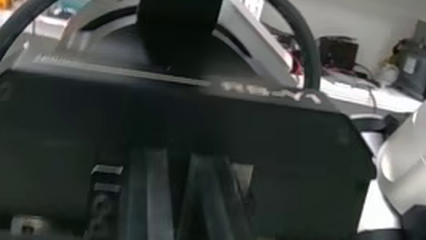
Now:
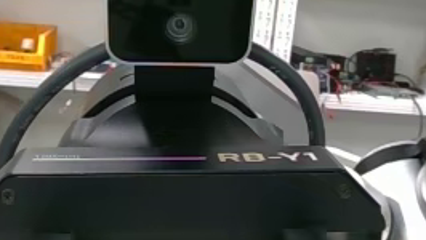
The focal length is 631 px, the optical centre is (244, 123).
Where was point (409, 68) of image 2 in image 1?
[369, 60]
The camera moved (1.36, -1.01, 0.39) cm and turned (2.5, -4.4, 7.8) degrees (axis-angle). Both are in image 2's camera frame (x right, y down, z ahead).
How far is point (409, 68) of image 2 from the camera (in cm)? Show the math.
Same point in image 1: (369, 60)
Lens distortion: small
With the camera's turn undone = (369, 60) rotated by (-2.5, 4.4, -7.8) degrees = (411, 67)
Parallax in x = 411 - 409 = 2 px, too small to triangulate
Depth ≈ 330.6 cm
